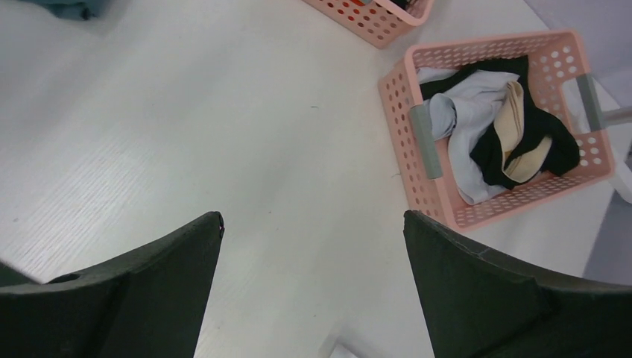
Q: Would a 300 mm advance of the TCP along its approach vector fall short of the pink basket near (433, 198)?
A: No.
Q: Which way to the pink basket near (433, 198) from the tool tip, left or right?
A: Right.
